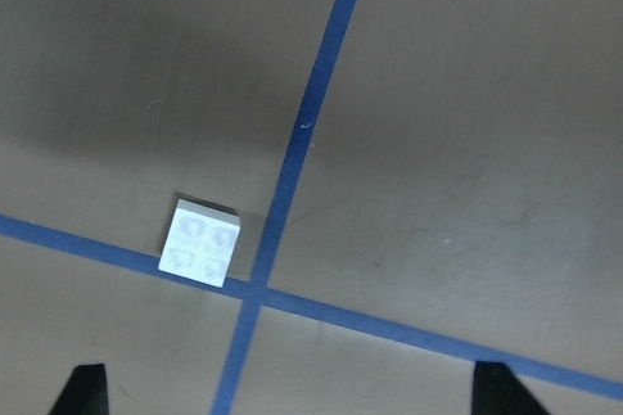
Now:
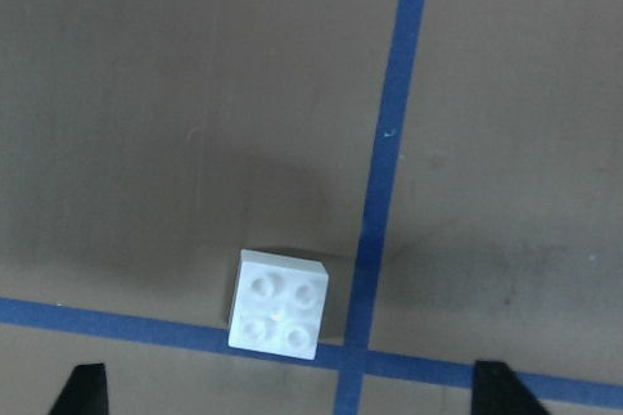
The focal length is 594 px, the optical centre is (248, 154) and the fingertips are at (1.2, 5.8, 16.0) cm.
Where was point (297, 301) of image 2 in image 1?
[213, 242]
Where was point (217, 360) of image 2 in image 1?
[150, 280]
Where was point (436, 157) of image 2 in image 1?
[338, 149]
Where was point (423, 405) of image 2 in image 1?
[303, 333]
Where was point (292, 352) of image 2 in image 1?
[205, 280]
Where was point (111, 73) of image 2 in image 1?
[93, 48]
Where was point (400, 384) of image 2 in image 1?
[287, 316]
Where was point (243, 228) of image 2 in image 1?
[182, 182]
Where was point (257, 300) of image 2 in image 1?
[184, 237]
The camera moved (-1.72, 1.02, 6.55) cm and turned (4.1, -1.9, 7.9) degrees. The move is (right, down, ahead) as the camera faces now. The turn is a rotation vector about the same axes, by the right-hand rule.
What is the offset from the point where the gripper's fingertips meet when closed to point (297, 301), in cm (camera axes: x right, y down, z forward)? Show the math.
Same point in image 1: (213, 242)
Lens distortion: small
Without the rotation = (213, 242) rotated by (-4.1, 1.9, -7.9) degrees = (248, 288)
Parallax in x = 248 - 297 = -49 px
Pixels from centre = 248 - 248 = 0 px
Depth = (focal length * move right - pixels from centre * move ahead) / parallax = (594 * (-1.72) - 0 * 6.55) / (-49) = (-1021.68 - 0) / (-49) = -1021.68 / (-49) = 20.9 cm
Right of the camera = (x - centre x) * depth / focal length = (297 - 248) * 20.9 / 594 = 1.7 cm
Down from the camera = (y - centre y) * depth / focal length = (301 - 154) * 20.9 / 594 = 5.2 cm
From the fingertips = (right, down, depth) - fingertips = (1.7, 5.2, 20.9) - (1.2, 5.8, 16.0) = (0.5, -0.6, 4.9) cm
Between the fingers? no
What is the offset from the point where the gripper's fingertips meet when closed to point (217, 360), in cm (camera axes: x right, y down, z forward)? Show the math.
Same point in image 1: (150, 280)
Lens distortion: small
Without the rotation = (150, 280) rotated by (-4.1, 1.9, -7.9) degrees = (190, 336)
Parallax in x = 190 - 217 = -27 px
Pixels from centre = 190 - 248 = -58 px
Depth = (focal length * move right - pixels from centre * move ahead) / parallax = (594 * (-1.72) - (-58) * 6.55) / (-27) = (-1021.68 - (-379.9)) / (-27) = -641.78 / (-27) = 23.8 cm
Right of the camera = (x - centre x) * depth / focal length = (217 - 248) * 23.8 / 594 = -1.2 cm
Down from the camera = (y - centre y) * depth / focal length = (360 - 154) * 23.8 / 594 = 8.3 cm
From the fingertips = (right, down, depth) - fingertips = (-1.2, 8.3, 23.8) - (1.2, 5.8, 16.0) = (-2.4, 2.5, 7.8) cm
Between the fingers? no
